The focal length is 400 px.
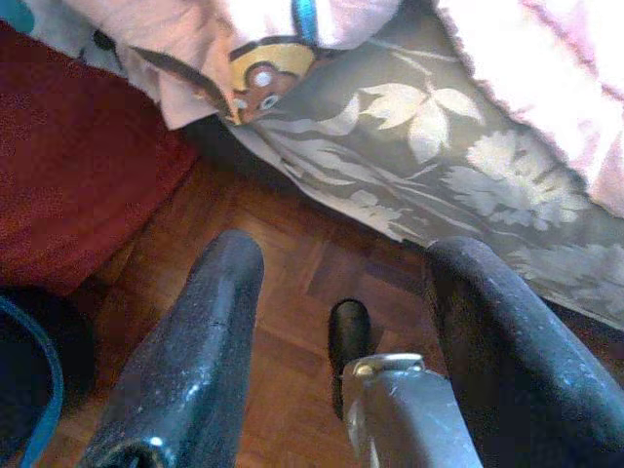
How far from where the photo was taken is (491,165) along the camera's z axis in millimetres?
292

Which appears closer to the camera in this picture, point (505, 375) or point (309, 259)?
point (505, 375)

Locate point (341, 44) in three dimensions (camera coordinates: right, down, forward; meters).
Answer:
(0.017, -0.110, 0.227)

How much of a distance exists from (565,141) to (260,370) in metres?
0.569

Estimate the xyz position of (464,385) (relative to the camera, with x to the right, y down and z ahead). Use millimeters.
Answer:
(32, 32, 81)

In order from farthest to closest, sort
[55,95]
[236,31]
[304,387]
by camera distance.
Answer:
[304,387]
[55,95]
[236,31]

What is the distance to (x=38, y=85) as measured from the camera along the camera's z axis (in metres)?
0.368

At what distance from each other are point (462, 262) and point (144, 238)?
683 millimetres

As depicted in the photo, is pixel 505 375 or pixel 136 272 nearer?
pixel 505 375

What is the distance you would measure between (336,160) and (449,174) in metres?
0.101

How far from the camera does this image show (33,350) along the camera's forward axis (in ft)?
1.502

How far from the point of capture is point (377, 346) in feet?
2.211

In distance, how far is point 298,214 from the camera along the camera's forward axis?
2.271ft

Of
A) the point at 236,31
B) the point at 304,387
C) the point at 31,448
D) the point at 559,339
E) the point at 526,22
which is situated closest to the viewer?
the point at 559,339

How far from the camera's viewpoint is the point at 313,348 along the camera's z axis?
26.56 inches

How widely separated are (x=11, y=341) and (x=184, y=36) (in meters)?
0.414

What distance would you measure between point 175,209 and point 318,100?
0.470 m

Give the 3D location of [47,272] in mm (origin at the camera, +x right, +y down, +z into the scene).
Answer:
(-353, 52, 517)

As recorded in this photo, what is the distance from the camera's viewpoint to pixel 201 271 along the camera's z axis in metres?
0.078

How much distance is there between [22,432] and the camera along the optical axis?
0.458 meters

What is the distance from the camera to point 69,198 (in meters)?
0.480

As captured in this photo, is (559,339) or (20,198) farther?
(20,198)

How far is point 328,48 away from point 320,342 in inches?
21.23
